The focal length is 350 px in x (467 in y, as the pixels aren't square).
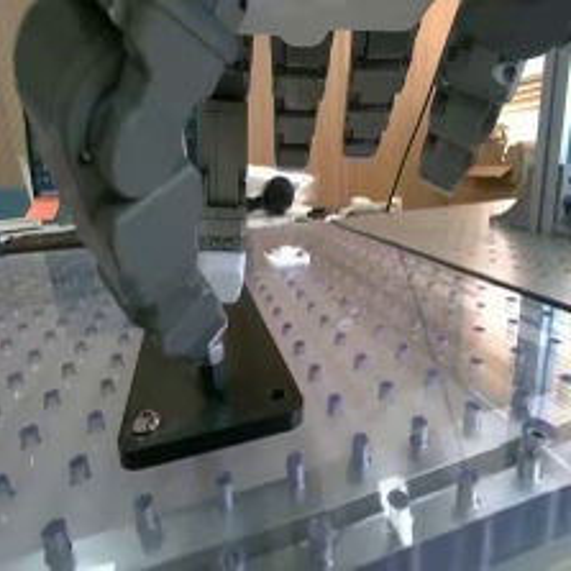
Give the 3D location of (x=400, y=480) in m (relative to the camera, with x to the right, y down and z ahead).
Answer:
(0.036, 0.046, 0.110)

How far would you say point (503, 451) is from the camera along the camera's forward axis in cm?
11.7

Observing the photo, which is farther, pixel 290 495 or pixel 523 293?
pixel 523 293

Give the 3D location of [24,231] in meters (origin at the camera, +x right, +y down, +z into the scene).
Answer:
(-0.875, -0.136, 1.172)

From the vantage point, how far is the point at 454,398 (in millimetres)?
145

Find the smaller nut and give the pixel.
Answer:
(218, 349)

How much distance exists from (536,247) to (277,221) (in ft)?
2.589

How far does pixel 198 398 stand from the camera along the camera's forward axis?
0.143 metres

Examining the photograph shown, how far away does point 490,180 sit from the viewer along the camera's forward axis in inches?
113.44

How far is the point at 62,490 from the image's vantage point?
116mm

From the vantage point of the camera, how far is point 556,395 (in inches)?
5.52

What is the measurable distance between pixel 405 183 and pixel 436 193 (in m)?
0.362

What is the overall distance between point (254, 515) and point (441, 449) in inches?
2.59

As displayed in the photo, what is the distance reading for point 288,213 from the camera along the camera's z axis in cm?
117.8

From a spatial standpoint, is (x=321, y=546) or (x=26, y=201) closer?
(x=321, y=546)

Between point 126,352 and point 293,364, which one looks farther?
point 126,352

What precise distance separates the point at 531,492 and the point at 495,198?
325.1cm

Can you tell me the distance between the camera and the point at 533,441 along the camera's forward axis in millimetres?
119
